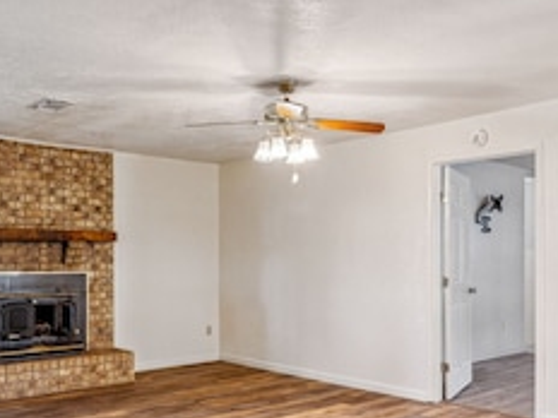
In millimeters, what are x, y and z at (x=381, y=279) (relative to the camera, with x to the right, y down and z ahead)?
(970, 685, 5671)

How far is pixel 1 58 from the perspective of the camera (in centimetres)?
373

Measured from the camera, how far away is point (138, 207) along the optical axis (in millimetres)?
7031

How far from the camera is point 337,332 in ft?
19.9

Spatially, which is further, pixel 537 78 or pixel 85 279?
pixel 85 279

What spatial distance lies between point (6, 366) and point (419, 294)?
3747 mm

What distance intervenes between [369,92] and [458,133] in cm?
121

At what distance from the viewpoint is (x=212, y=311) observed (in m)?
7.56

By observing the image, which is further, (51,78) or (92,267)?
(92,267)

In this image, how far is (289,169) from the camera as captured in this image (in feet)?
21.9

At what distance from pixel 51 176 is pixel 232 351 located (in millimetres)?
2867

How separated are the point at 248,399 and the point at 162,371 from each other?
1.85m

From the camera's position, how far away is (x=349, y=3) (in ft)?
9.32

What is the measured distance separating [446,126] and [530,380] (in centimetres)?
279

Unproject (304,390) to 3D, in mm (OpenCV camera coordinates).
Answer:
(254, 1747, 5719)

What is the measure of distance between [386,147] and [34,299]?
147 inches

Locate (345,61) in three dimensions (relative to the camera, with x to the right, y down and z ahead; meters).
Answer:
(0.39, -0.84, 3.63)

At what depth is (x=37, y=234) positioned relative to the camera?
6086 mm

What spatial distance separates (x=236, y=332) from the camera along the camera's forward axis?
7326 mm

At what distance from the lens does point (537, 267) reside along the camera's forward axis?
4.50 m

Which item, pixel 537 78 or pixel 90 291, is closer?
pixel 537 78
